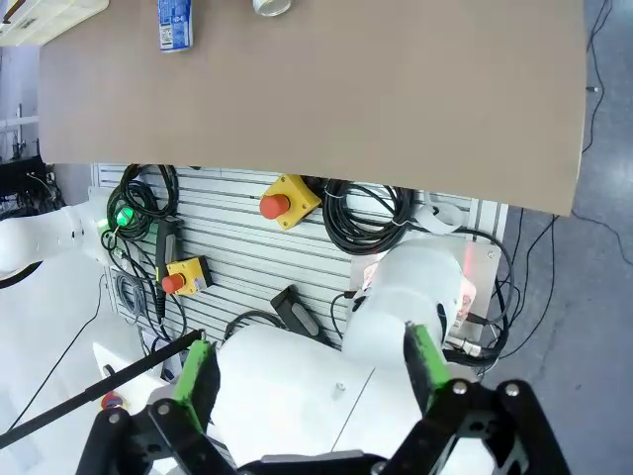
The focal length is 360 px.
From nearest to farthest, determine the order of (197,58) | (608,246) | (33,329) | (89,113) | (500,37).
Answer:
(500,37) < (197,58) < (89,113) < (608,246) < (33,329)

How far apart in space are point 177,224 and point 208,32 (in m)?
0.336

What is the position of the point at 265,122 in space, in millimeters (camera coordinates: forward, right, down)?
(419, -60, -152)

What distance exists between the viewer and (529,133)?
0.311 meters

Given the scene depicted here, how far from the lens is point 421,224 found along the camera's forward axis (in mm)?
432

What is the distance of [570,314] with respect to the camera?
1.112m

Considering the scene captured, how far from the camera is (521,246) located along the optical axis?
1.123 m

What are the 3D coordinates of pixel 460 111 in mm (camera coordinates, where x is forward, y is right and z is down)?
(333, 153, -140)

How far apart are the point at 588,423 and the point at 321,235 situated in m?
1.733

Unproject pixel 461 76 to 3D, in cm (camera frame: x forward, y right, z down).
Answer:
(31.9, 15.3, -17.5)

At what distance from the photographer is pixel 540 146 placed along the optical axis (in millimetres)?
311

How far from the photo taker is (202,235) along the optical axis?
1.977 ft

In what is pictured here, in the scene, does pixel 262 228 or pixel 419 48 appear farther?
pixel 262 228

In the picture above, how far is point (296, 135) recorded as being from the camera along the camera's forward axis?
0.411m

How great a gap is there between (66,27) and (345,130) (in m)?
0.621

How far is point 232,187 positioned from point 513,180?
401mm

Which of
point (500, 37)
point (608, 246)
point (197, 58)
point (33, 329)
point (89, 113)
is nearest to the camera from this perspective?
point (500, 37)

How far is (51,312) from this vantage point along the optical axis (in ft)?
4.842

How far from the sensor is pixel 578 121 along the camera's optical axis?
0.931ft

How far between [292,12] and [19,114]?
255.4 centimetres

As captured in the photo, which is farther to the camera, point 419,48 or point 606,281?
point 606,281

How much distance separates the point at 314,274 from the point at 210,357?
40.3cm

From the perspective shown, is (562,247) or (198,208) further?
(562,247)
